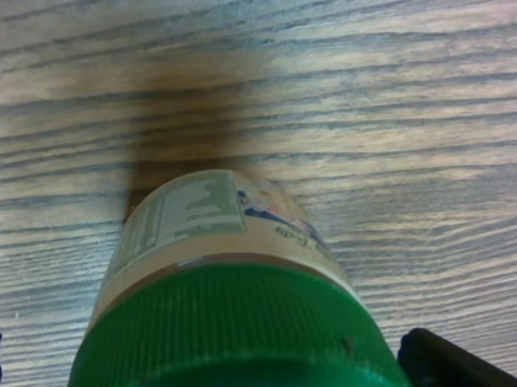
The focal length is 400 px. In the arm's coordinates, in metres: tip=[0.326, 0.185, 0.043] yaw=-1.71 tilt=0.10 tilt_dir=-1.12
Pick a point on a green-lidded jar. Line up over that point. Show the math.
Green-lidded jar: pixel (233, 338)
Spot straight below the gripper: (199, 249)
Offset right in the image ≈ 0.001 m
Offset up in the image ≈ 0.028 m (measured in the arm's xy plane; from this camera angle, the point appears below the landing spot)
Image right, in the arm's axes = (cos(yaw), sin(yaw)) = (cos(-1.71), sin(-1.71)) = (-0.139, -0.990)
Image up, in the arm's axes = (-sin(yaw), cos(yaw)) = (0.990, -0.139)
Move = offset right · image right + offset up · image up = 0.001 · (-0.139, -0.990) + 0.028 · (0.990, -0.139) = (0.028, -0.005) m
Goal = tip + move = (0.326, 0.185) + (0.028, -0.005) = (0.354, 0.180) m
Distance to move = √(0.028² + (-0.005)²) = 0.028 m
Already lined up (within 0.02 m)? 0.028 ≥ 0.02, so no
